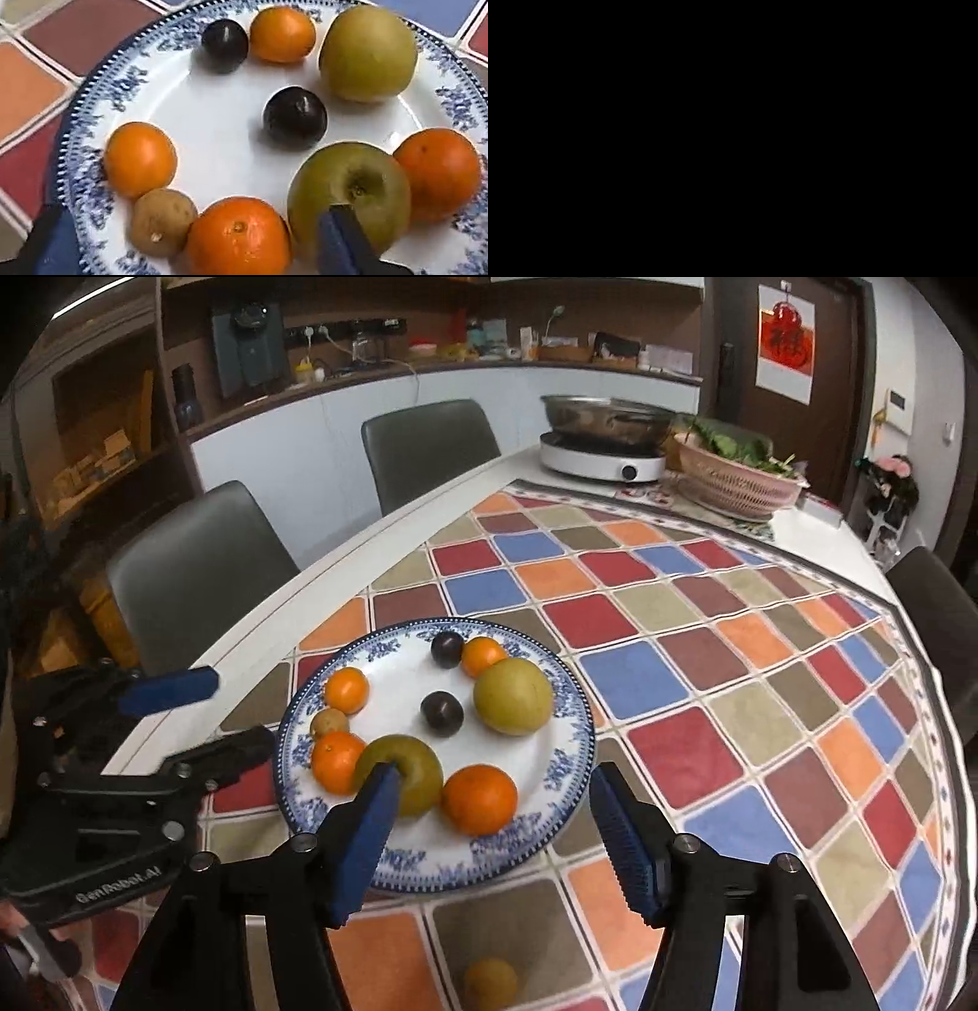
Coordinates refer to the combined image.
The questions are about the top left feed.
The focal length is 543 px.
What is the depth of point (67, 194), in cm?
23.6
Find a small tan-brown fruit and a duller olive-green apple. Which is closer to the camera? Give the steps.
Small tan-brown fruit: pixel (161, 223), depth: about 21.0 cm
Duller olive-green apple: pixel (349, 190), depth: about 19.0 cm
Comparison: 19.0 < 21.0
Closer to the camera: duller olive-green apple
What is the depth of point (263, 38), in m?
0.28
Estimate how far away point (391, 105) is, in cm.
26.4
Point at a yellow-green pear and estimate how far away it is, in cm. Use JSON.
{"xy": [368, 54], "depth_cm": 23.8}
